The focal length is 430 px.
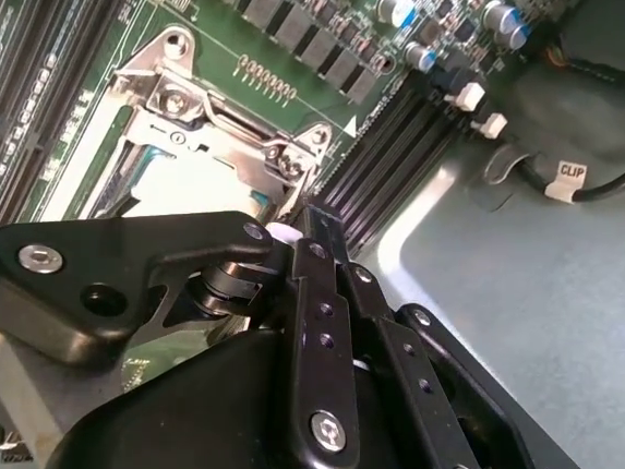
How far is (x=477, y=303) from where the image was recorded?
16.7 centimetres

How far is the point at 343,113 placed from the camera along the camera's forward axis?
150 millimetres

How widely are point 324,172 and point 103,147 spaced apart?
0.08 metres

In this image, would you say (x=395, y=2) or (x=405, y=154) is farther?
(x=405, y=154)

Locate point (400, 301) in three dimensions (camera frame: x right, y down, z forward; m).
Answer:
(0.038, 0.029, 0.186)

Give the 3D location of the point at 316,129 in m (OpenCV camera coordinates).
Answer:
(0.001, -0.036, 0.148)

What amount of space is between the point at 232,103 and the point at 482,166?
0.11 m

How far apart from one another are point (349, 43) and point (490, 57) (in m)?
0.06

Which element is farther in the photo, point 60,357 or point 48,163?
point 48,163

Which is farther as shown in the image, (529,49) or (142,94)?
(529,49)

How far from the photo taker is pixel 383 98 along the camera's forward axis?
15.4cm

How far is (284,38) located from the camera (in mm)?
120

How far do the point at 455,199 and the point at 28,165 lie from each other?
0.514 feet

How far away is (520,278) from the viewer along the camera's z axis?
0.521ft

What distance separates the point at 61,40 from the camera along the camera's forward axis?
0.334 feet

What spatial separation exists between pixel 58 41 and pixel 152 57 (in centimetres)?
2.2

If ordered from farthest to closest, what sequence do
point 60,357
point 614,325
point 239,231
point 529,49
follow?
1. point 529,49
2. point 614,325
3. point 239,231
4. point 60,357

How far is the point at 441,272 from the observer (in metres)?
0.18

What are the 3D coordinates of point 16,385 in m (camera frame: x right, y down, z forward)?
(-0.044, 0.022, 0.062)

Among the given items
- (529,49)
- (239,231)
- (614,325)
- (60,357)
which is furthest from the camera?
(529,49)

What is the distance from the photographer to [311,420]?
2.46 inches

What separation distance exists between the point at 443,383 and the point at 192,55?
4.21 inches

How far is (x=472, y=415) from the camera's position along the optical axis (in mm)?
96
